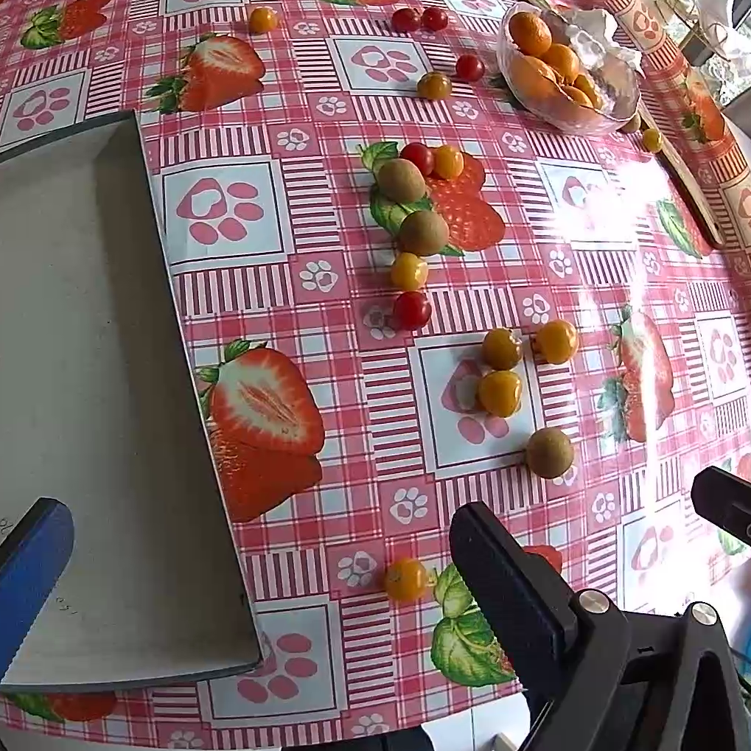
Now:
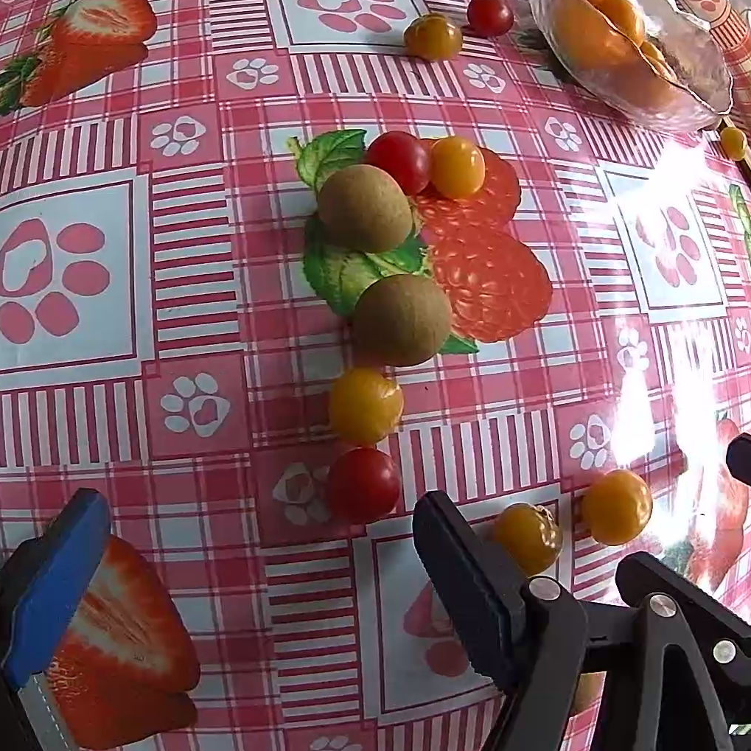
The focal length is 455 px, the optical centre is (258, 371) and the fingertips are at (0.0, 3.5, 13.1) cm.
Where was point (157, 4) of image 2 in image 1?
[261, 52]
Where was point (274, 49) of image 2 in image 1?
[341, 91]
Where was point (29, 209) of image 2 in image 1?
[204, 172]
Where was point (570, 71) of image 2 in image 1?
[521, 101]
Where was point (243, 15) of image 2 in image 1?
[319, 67]
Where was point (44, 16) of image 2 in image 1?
[177, 49]
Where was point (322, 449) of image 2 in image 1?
[388, 298]
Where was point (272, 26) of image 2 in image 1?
[338, 75]
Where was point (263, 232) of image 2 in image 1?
[347, 193]
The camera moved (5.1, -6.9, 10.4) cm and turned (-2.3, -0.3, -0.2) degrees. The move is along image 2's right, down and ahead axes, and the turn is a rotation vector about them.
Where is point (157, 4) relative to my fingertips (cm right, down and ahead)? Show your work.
In image 1: (261, 52)
Lens distortion: too large to triangulate
Estimated depth ~ 15.7 cm
Right of the camera ~ -4.7 cm
Down from the camera ~ -17.1 cm
From the fingertips = (right, down, depth) - fingertips = (-4.7, -17.1, 15.7) - (0.0, 3.5, 13.1) = (-4.7, -20.6, 2.6) cm
Between the fingers? no
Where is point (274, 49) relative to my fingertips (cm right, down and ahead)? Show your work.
In image 1: (341, 91)
Lens distortion: too large to triangulate
Estimated depth ~ 14.9 cm
Right of the camera ~ 0.6 cm
Down from the camera ~ -12.9 cm
From the fingertips = (right, down, depth) - fingertips = (0.6, -12.9, 14.9) - (0.0, 3.5, 13.1) = (0.6, -16.4, 1.8) cm
Between the fingers? no
